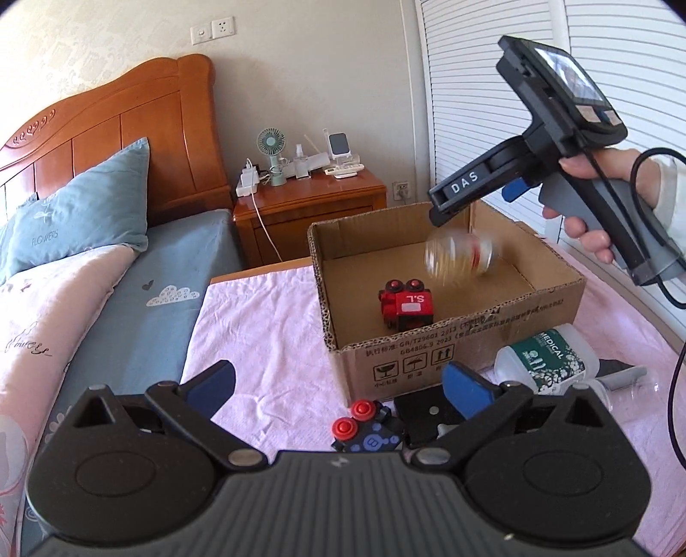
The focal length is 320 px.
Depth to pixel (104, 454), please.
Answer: Somewhere near 49 mm.
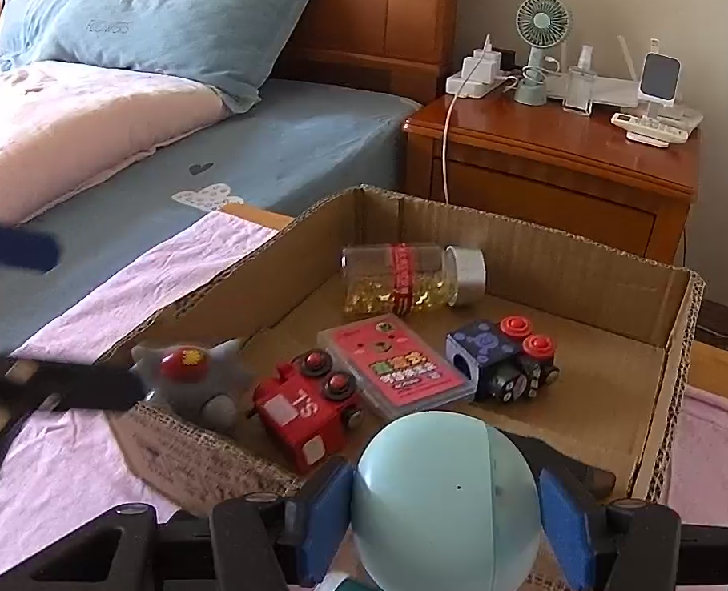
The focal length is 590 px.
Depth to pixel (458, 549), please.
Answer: Somewhere near 114 mm.
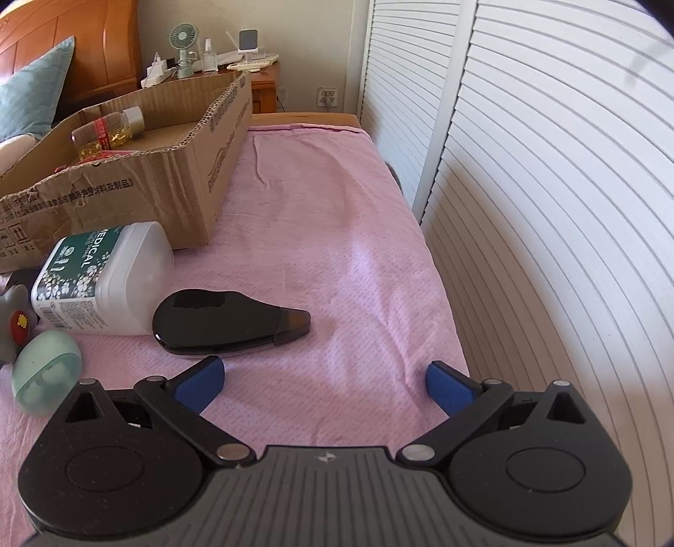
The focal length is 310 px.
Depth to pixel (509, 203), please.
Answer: Somewhere near 352 mm.
